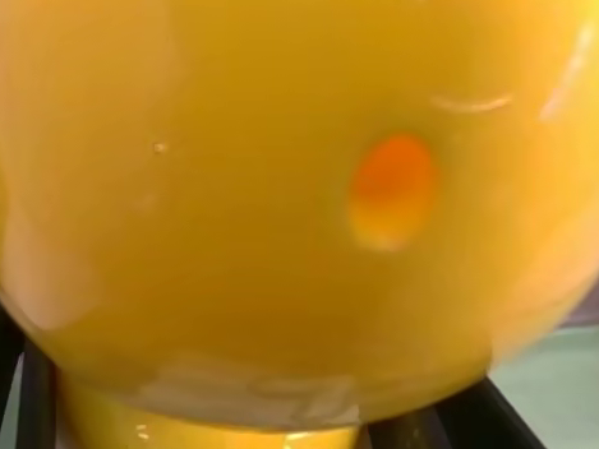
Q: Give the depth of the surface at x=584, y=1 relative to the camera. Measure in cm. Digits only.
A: 8.0
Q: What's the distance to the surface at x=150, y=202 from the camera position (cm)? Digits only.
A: 7.5
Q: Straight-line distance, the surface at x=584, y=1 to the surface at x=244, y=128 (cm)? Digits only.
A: 3.2
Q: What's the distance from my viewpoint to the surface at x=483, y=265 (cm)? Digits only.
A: 8.3
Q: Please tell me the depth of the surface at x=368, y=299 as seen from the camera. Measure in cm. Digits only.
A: 8.0
